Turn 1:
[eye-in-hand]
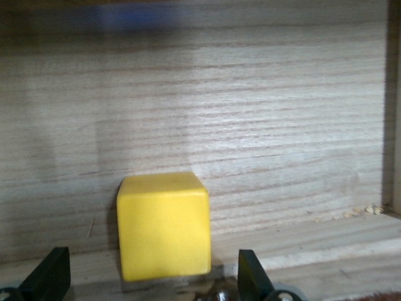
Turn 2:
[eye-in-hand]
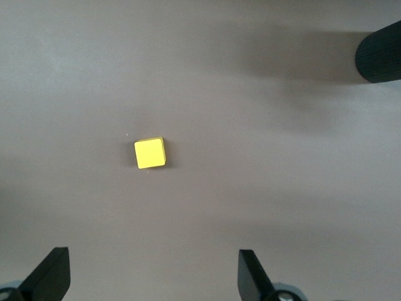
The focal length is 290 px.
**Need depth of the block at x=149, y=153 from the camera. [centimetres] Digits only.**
52.3

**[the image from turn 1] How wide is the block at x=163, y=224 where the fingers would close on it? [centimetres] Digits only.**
4.8

